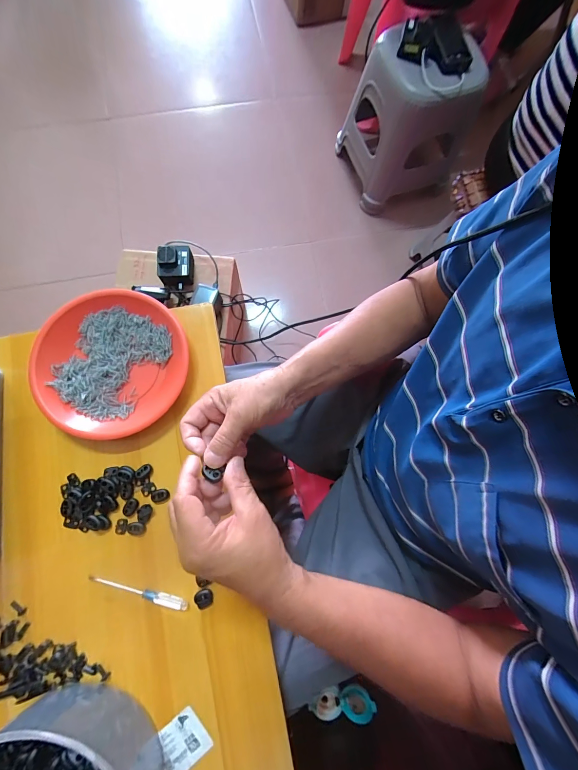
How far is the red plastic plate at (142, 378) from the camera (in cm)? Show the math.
Edges: (29, 364), (189, 364)
Real span ~ 21.0 cm
Apparent span = 189 - 29 = 160 px
Focal length ~ 310 px
Depth = focal length * real span / apparent span = 310 * 21.0 / 160 = 40.7 cm
